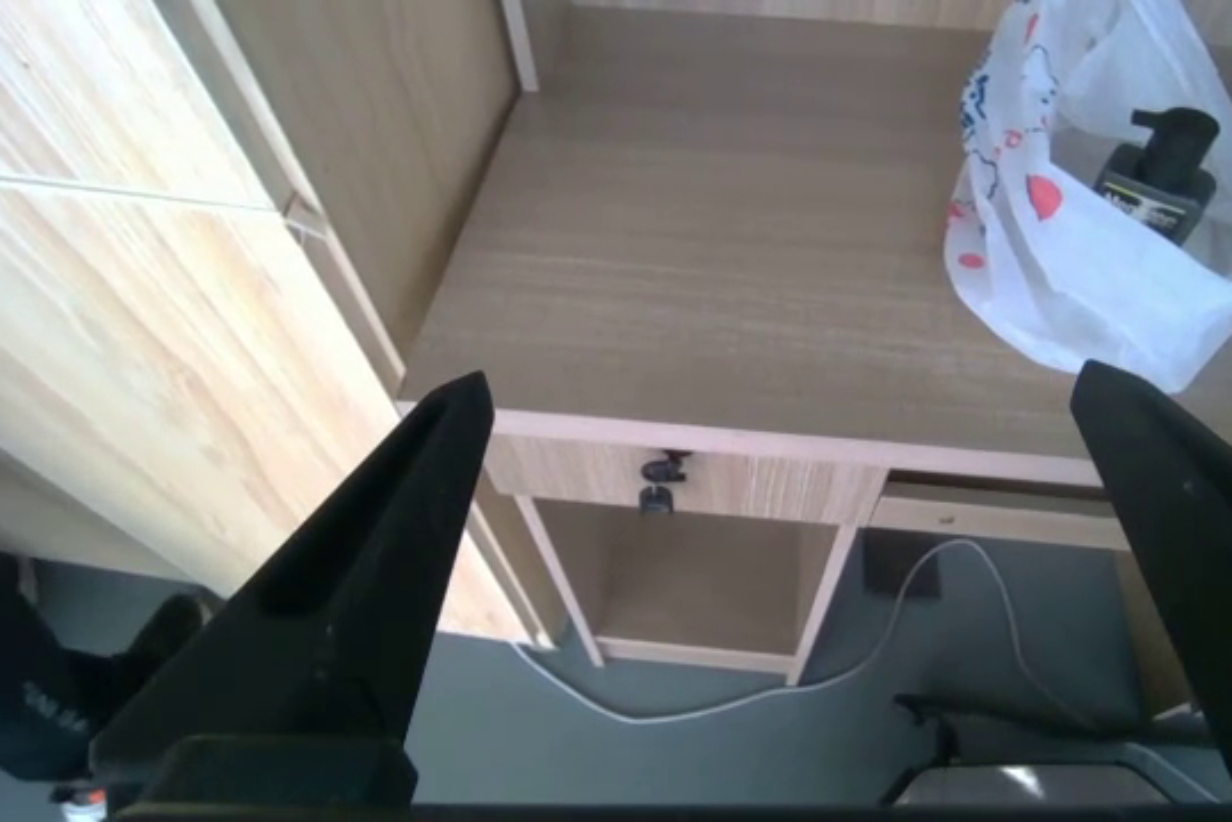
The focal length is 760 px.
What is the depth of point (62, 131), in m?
0.359
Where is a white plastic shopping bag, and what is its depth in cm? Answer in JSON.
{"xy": [1082, 286], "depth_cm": 43.3}
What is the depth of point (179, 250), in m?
0.420
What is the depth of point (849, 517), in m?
0.551
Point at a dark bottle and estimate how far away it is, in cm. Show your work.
Pixel: (1153, 183)
Edge pixels: (1131, 144), (1213, 190)
Span in the image = sqrt((1213 - 1131)^2 + (190 - 144)^2) = 94 px
Actual span: about 5.1 cm
Distance = focal length * actual span / span in the image = 760 * 5.1 / 94 = 41.2 cm
